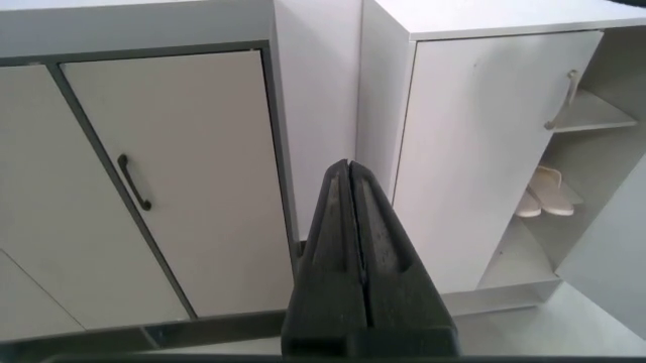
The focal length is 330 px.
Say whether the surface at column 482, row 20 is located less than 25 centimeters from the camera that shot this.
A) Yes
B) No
B)

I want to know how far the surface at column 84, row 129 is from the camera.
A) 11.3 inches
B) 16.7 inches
B)

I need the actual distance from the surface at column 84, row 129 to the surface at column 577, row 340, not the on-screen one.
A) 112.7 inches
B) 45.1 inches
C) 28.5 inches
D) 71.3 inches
B)

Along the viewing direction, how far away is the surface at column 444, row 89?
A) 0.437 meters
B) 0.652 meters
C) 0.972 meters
A)

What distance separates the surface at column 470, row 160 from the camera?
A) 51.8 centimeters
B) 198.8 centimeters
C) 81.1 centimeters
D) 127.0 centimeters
A)

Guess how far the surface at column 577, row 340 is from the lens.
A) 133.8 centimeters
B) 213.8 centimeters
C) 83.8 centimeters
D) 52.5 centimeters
C)

